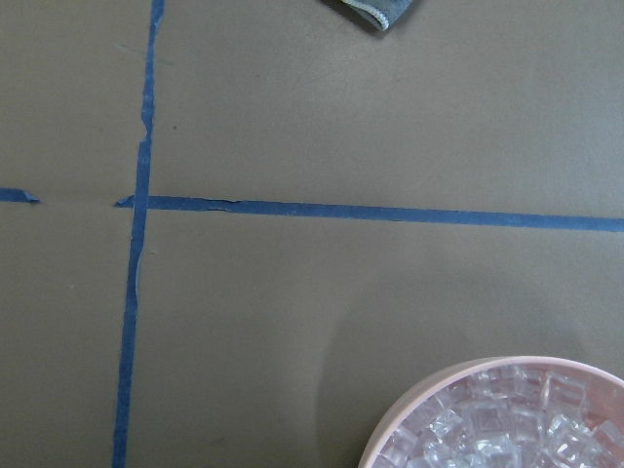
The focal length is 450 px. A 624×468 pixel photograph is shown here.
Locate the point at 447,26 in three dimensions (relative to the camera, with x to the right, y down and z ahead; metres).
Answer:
(0.106, -0.162, 0.355)

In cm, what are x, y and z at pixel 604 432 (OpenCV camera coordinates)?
(18.0, 12.4, 27.8)

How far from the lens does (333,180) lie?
0.343m

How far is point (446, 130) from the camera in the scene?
0.349 metres

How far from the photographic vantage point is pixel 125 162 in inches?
13.33

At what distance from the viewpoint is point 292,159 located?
0.343m

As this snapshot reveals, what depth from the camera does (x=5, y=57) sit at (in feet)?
1.121

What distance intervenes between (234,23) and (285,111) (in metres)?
0.080

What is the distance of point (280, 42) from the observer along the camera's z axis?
0.350 m

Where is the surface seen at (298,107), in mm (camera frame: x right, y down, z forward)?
(-11, -96, 346)

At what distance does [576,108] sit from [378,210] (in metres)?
0.177

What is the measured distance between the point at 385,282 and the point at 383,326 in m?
0.033

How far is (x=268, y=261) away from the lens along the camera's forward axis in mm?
337

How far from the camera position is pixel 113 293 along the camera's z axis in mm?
331

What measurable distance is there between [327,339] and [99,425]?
0.175 metres

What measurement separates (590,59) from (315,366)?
0.323 metres

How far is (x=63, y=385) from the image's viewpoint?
32.5 cm

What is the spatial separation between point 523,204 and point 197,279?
10.00 inches

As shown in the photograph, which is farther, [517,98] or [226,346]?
[517,98]
